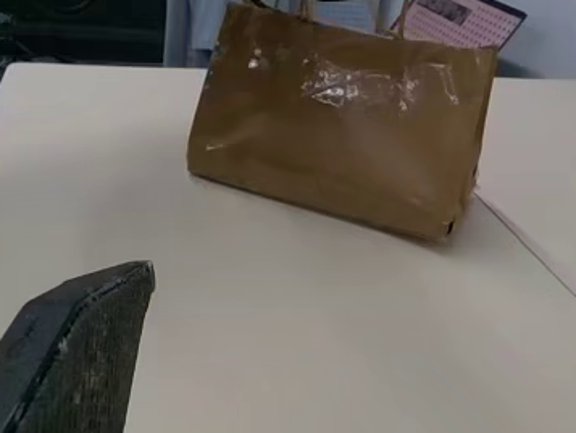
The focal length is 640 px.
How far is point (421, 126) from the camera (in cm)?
41.2
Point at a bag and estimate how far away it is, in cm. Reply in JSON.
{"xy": [342, 123], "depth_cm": 42.8}
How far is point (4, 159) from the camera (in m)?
0.47
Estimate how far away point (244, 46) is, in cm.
44.6
